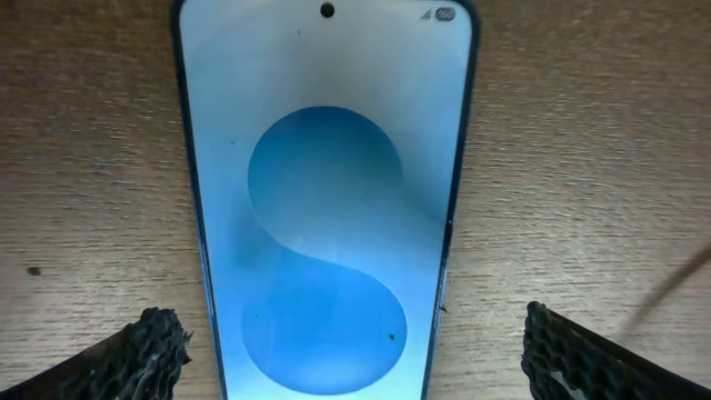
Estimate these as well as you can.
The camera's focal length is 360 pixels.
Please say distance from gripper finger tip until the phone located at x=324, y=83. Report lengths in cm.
6.5 centimetres
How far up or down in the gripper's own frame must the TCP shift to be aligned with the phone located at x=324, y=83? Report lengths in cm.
up: 5.8 centimetres
